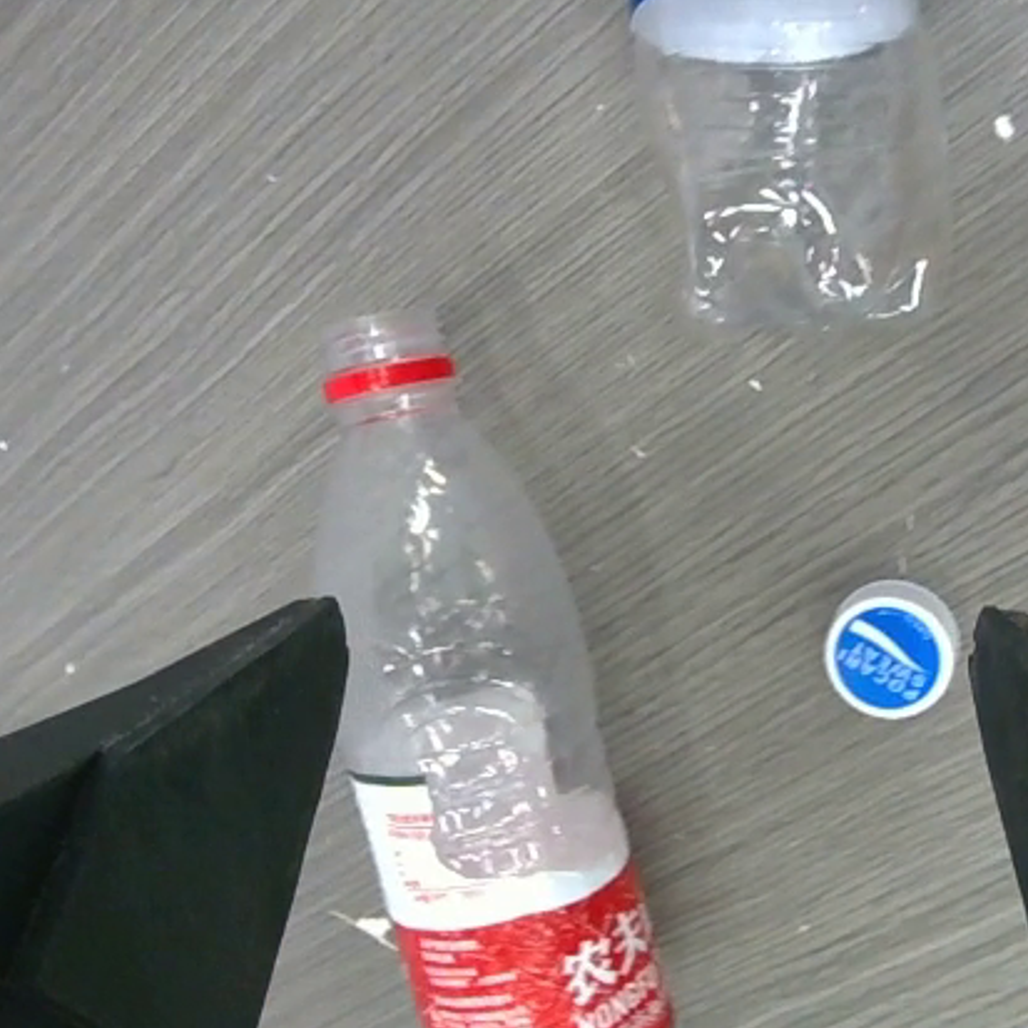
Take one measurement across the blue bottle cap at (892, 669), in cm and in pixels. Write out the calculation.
Physical size ≈ 3.2 cm
Opposite edges: (892, 581), (892, 720)
Size in pixels = 720 - 581 = 139 px
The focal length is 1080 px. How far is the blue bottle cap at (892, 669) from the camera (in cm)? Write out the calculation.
Depth = focal length * physical size / size in pixels = 1080 * 3.2 / 139 = 24.9 cm
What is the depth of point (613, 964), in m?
0.24
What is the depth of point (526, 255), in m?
0.28
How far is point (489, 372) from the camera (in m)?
0.28
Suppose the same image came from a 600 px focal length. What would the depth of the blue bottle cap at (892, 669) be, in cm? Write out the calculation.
Depth = focal length * physical size / size in pixels = 600 * 3.2 / 139 = 13.8 cm
